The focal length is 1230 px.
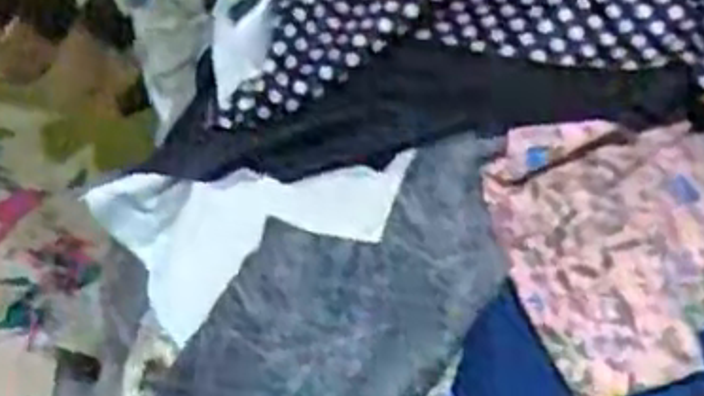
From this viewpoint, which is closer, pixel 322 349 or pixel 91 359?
pixel 322 349

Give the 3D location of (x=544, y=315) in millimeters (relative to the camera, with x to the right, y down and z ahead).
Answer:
(138, 84, 894)

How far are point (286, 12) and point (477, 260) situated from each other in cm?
26.6

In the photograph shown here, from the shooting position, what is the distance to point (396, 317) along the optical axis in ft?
2.97

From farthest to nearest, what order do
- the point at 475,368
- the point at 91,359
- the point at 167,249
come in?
the point at 91,359 > the point at 167,249 > the point at 475,368

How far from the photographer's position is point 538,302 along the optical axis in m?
0.90

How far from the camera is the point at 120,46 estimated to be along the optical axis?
1742mm

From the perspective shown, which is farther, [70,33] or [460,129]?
[70,33]

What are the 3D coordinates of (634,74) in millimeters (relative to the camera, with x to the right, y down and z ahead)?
(215, -94, 951)

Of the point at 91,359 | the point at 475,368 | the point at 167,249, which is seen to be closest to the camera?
the point at 475,368

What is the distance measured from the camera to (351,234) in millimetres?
959

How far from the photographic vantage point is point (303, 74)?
100.0 centimetres

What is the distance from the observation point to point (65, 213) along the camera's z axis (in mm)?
1824

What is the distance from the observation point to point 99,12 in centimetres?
170.7

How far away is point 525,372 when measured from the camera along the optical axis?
2.900 ft

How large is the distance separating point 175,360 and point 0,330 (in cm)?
80.5

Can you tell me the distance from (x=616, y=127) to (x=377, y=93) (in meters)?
0.19

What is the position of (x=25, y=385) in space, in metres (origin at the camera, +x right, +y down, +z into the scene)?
(-0.437, 0.251, 1.624)

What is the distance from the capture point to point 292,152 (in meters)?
1.01

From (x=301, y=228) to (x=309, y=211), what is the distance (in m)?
0.01

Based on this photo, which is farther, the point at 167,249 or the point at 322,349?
the point at 167,249

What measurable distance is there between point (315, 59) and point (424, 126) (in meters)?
0.11

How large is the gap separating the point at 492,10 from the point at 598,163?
16.0 cm
